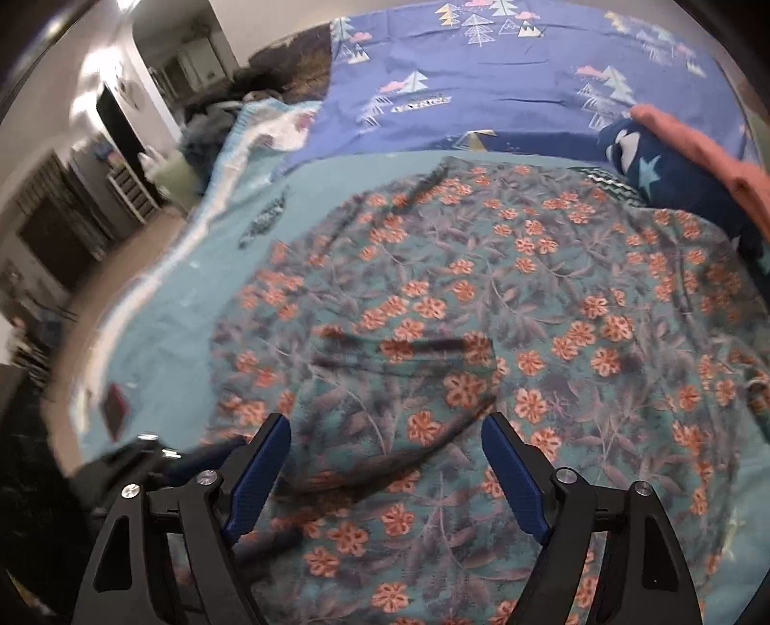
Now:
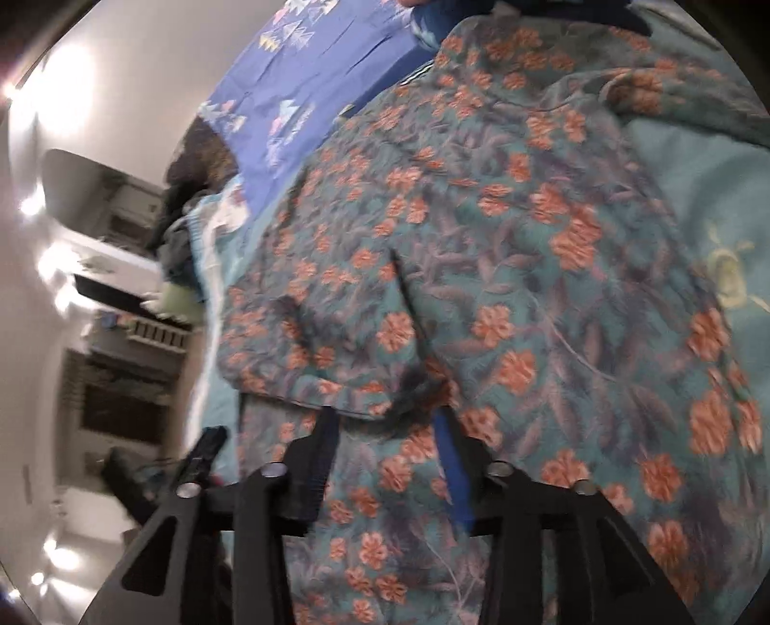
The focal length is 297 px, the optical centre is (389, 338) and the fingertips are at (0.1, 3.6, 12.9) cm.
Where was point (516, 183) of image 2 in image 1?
[679, 406]
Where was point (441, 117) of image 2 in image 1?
[636, 268]
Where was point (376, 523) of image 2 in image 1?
out of view
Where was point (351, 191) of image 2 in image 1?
[519, 256]
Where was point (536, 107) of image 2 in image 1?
[709, 346]
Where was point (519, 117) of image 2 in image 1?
[698, 344]
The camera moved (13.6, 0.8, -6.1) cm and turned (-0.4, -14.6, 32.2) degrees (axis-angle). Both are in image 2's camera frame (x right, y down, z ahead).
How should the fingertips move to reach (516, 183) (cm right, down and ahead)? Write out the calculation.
In image 1: (679, 406)
Lens distortion: too large to triangulate
Estimated depth: about 12.0 cm
Right of the camera: about 6.1 cm
Down from the camera: about -7.5 cm
Offset = (right, down, depth) - fingertips = (6.1, -7.5, 12.0) - (0.1, 3.6, 12.9) = (6.0, -11.1, -0.9) cm
If I closed now, would that point be between the fingertips? no
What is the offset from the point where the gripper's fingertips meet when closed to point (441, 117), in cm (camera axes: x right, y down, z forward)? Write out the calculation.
In image 1: (636, 268)
Lens distortion: too large to triangulate
Estimated depth: about 18.4 cm
Right of the camera: about 4.1 cm
Down from the camera: about -17.6 cm
Offset = (right, down, depth) - fingertips = (4.1, -17.6, 18.4) - (0.1, 3.6, 12.9) = (4.0, -21.2, 5.5) cm
If I closed now, would that point be between the fingertips? no
